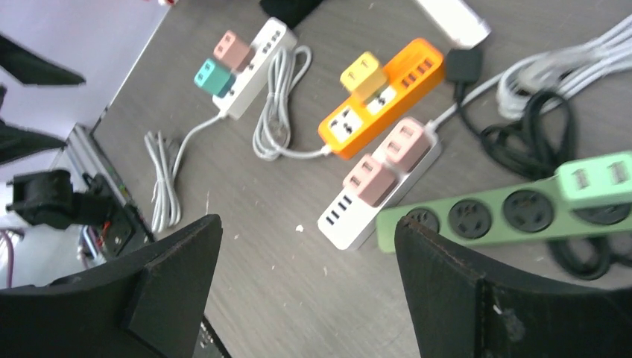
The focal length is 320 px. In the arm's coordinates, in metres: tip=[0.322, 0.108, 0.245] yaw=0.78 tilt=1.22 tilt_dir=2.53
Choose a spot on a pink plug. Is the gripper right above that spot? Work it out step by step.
Pink plug: at (372, 179)
Where the gripper would land: (404, 257)
Error right in the picture ≈ -0.009 m
Error up in the picture ≈ 0.066 m
Picture right, in the arm's axes = (cos(yaw), sin(yaw)) = (cos(0.78), sin(0.78)) = (0.711, 0.703)
Picture up, in the arm's axes = (-sin(yaw), cos(yaw)) = (-0.703, 0.711)
Move = error right × picture right + error up × picture up = -0.009 × (0.711, 0.703) + 0.066 × (-0.703, 0.711) = (-0.053, 0.041) m
Target = tip + move = (0.322, 0.108) + (-0.053, 0.041) = (0.269, 0.149) m
Distance to move = √((-0.053)² + 0.041²) = 0.067 m
Lined up (within 0.02 m)? 0.067 ≥ 0.02, so no
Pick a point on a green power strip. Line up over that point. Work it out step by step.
Green power strip: at (521, 212)
Where the gripper would land: (404, 257)
Error right in the picture ≈ 0.107 m
Error up in the picture ≈ 0.027 m
Picture right, in the arm's axes = (cos(yaw), sin(yaw)) = (cos(0.78), sin(0.78)) = (0.711, 0.703)
Picture up, in the arm's axes = (-sin(yaw), cos(yaw)) = (-0.703, 0.711)
Move = error right × picture right + error up × picture up = 0.107 × (0.711, 0.703) + 0.027 × (-0.703, 0.711) = (0.057, 0.094) m
Target = tip + move = (0.322, 0.108) + (0.057, 0.094) = (0.379, 0.202) m
Distance to move = √(0.057² + 0.094²) = 0.110 m
Lined up to begin with (within 0.02 m)? 0.110 ≥ 0.02, so no
